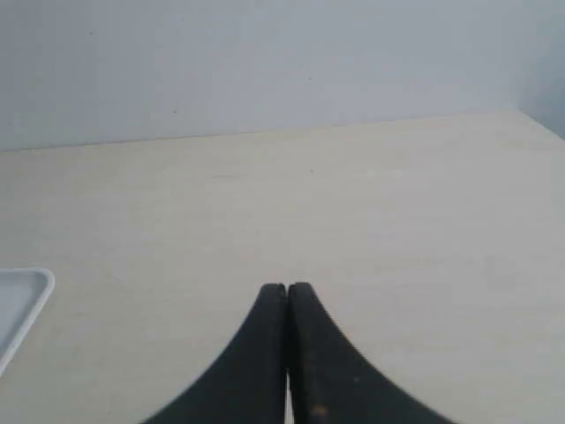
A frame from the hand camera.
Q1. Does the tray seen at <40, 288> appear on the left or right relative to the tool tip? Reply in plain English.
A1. With respect to the fingers, the tray seen at <40, 288> is located on the left.

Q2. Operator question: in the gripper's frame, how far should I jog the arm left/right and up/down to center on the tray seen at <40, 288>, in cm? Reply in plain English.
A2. In the gripper's frame, pointing the fingers straight at the tray seen at <40, 288> calls for a shift of 22.0cm left and 14.9cm down.

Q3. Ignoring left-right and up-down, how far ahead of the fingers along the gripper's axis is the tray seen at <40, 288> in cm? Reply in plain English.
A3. Only counting the approach direction, the tray seen at <40, 288> is forward of the fingertip plane by 24.9cm.

